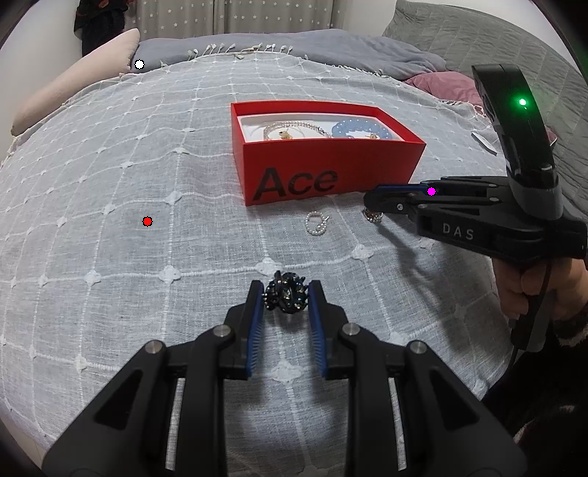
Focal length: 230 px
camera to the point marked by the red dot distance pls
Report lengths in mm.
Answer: Along the camera's viewing axis, the point marked by the red dot is 163 mm out.
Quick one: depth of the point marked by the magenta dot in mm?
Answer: From the look of it, the point marked by the magenta dot is 156 mm from the camera.
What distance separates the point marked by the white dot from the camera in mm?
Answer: The image puts the point marked by the white dot at a depth of 532 mm.
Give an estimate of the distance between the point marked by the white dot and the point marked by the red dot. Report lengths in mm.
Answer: The estimated distance from the point marked by the red dot to the point marked by the white dot is 834 mm.
